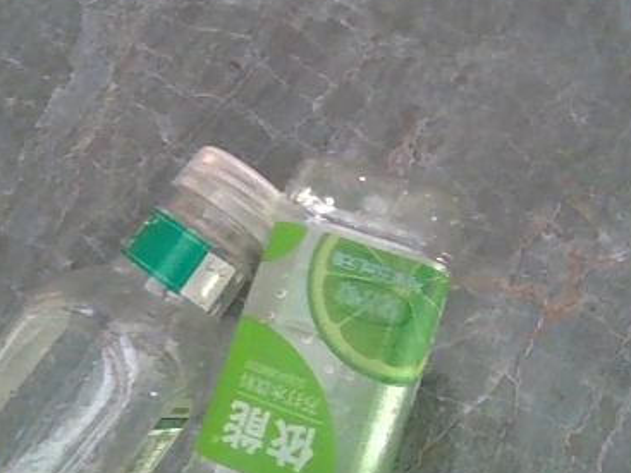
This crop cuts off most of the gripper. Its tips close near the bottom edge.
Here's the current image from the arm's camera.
Question: does the gripper's pointing line pass within 0.9 in of the green-labelled bottle
Answer in JSON.
Answer: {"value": false}

